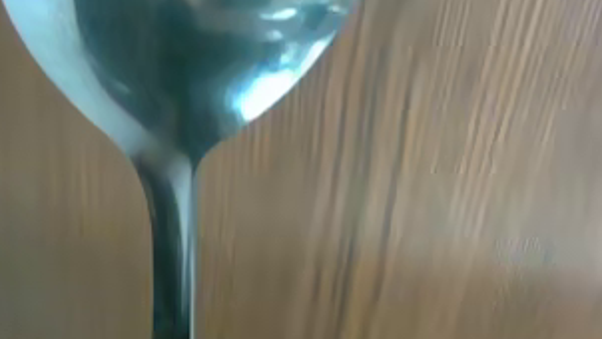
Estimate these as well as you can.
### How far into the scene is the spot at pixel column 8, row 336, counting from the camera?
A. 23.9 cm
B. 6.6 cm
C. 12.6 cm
A

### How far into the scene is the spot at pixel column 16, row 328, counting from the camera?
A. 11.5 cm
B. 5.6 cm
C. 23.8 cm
C

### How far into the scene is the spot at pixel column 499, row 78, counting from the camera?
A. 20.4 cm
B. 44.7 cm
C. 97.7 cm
A

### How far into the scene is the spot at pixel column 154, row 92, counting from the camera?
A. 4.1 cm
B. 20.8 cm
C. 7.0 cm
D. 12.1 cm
C

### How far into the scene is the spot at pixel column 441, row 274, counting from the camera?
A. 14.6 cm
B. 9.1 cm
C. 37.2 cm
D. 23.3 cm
D

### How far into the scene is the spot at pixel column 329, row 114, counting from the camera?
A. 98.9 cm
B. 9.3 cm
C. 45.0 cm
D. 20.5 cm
D

